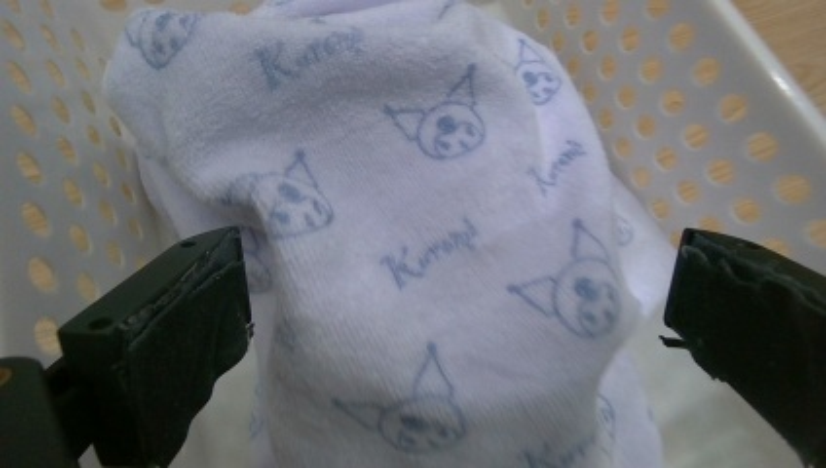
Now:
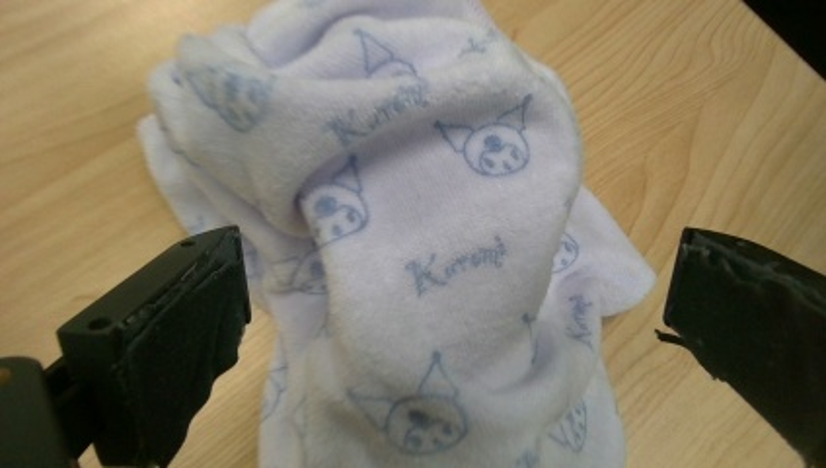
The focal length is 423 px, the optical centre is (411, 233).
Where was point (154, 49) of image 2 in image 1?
out of view
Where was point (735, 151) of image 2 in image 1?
out of view
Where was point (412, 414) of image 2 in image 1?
moved
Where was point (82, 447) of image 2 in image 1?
on the gripper
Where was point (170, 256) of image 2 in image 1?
on the gripper
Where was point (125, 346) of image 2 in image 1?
on the gripper
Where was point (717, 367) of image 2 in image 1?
on the gripper
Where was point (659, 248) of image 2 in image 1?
out of view
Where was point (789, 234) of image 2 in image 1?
out of view
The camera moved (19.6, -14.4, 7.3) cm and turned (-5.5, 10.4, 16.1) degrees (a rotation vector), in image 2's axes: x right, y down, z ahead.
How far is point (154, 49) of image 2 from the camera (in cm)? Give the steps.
Same point in image 1: out of view, so can't triangulate
Depth by eye ≈ 19.2 cm
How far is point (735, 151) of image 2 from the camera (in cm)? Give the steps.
Same point in image 1: out of view, so can't triangulate
Depth by eye ≈ 23.4 cm
